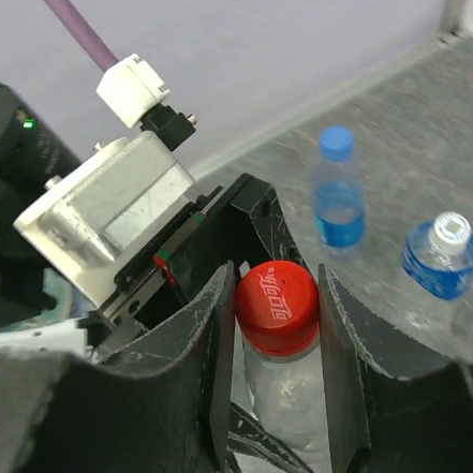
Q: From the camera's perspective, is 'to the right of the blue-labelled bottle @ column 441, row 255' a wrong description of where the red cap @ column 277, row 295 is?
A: Yes.
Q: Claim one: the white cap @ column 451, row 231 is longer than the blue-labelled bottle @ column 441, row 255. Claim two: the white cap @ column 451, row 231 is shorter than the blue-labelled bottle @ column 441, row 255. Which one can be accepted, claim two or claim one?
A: Claim two.
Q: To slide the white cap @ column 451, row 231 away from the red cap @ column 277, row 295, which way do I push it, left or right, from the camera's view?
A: Right.
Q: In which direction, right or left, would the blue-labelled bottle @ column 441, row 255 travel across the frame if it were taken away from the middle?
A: Right.
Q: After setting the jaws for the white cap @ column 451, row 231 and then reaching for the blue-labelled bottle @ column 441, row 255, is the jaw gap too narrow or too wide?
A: Too narrow.
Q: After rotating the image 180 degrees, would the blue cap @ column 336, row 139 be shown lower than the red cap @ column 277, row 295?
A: Yes.
